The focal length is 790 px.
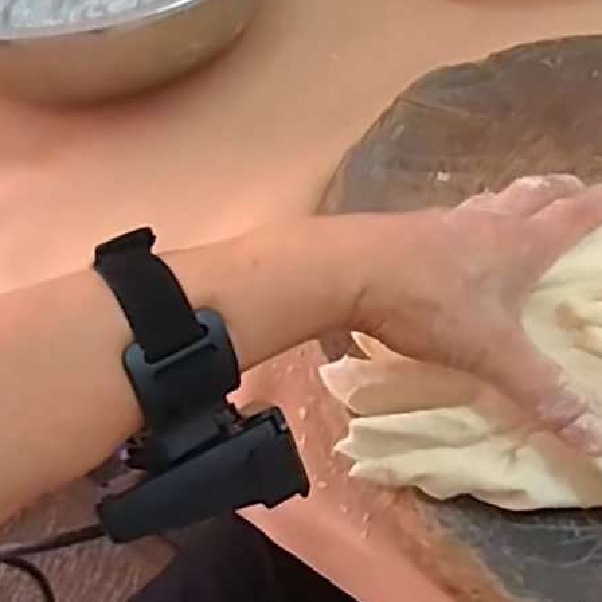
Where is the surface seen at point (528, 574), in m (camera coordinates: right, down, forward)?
(0.086, 0.104, 0.317)

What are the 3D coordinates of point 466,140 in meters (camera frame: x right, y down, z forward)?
(0.092, -0.090, 0.447)

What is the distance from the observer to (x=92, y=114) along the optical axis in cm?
51.4

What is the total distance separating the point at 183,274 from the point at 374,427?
0.107m

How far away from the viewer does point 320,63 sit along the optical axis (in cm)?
53.9

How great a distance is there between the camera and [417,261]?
290 mm

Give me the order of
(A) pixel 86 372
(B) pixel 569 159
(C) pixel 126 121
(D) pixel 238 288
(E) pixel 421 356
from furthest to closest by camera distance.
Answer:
(C) pixel 126 121, (B) pixel 569 159, (E) pixel 421 356, (D) pixel 238 288, (A) pixel 86 372

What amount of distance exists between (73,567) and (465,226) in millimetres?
914

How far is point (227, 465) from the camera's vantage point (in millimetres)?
286

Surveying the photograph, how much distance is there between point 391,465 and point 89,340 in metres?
0.141

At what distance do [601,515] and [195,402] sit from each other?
0.172 metres

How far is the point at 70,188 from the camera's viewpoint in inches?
19.49

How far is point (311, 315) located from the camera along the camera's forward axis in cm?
27.7

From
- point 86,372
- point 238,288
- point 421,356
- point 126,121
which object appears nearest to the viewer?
point 86,372

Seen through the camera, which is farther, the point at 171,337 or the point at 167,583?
the point at 167,583

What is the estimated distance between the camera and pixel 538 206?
34.3 cm

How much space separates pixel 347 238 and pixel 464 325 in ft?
0.172

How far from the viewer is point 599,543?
0.323m

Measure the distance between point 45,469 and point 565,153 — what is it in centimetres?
32.6

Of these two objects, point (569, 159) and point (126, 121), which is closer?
point (569, 159)

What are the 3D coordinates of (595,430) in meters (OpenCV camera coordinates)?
(0.105, 0.046, 0.297)

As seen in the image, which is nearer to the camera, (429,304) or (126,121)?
(429,304)

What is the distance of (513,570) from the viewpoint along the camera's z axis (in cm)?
31.8
